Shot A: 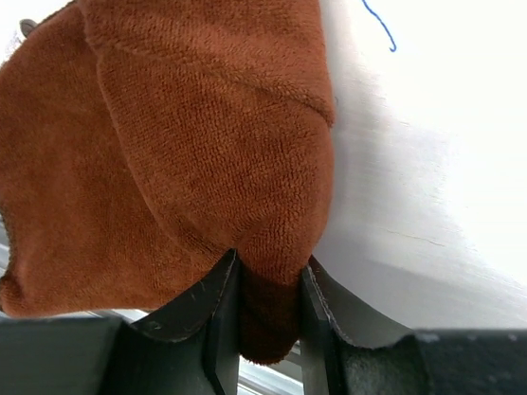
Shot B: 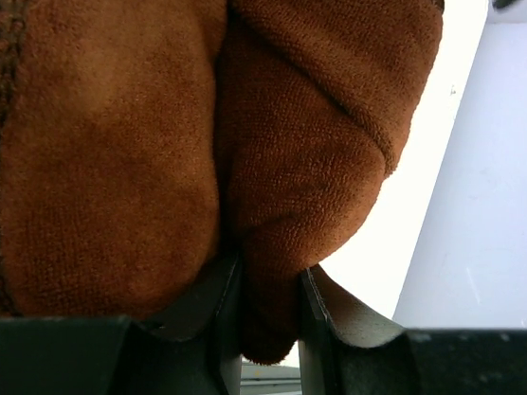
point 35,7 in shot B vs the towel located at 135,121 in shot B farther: The towel located at 135,121 in shot B
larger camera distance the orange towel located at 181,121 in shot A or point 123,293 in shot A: Point 123,293 in shot A
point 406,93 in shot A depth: 5 inches
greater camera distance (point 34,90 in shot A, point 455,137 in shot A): Point 34,90 in shot A
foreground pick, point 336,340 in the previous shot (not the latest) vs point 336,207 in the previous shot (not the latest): Point 336,340 in the previous shot (not the latest)
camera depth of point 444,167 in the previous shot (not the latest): 5 inches
